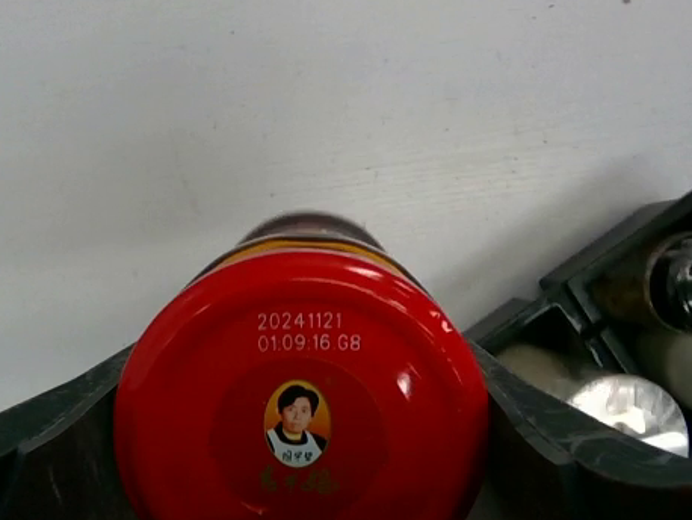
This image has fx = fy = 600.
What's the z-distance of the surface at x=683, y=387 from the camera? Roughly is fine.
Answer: That's 38 cm.
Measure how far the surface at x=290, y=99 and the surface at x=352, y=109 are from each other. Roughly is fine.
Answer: Roughly 4 cm.
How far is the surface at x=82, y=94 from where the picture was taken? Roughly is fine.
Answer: Looks like 42 cm.
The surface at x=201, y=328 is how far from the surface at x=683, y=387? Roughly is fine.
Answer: About 38 cm.
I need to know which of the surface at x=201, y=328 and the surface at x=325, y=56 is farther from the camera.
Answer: The surface at x=325, y=56 is farther.
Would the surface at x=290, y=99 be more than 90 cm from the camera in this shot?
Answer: No
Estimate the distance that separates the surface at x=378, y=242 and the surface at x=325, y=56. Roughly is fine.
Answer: I get 14 cm.
